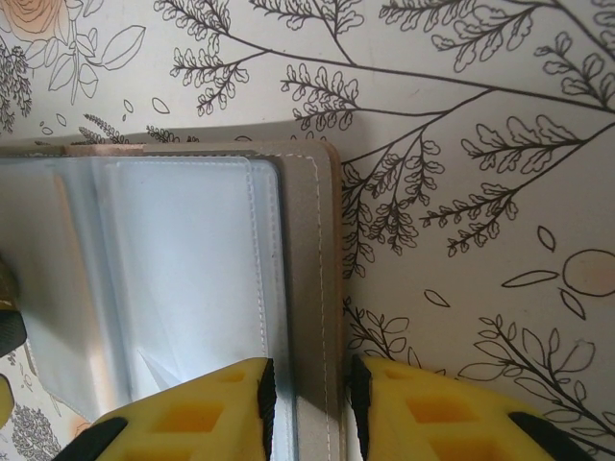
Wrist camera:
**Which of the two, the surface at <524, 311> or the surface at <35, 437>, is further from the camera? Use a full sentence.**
When the surface at <524, 311> and the surface at <35, 437> are compared by camera distance, the farther is the surface at <35, 437>.

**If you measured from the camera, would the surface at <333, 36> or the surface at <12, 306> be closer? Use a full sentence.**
Measured from the camera, the closer of the surface at <333, 36> and the surface at <12, 306> is the surface at <333, 36>.

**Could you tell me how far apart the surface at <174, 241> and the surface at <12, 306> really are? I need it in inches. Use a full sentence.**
A string stretched from the surface at <174, 241> to the surface at <12, 306> would measure 4.2 in.

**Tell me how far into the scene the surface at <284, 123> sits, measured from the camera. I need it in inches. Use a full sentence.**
Measured from the camera, the surface at <284, 123> is 3.4 in away.

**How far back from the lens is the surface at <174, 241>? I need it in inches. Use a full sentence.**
Seen from the camera, the surface at <174, 241> lies at a depth of 4.0 in.

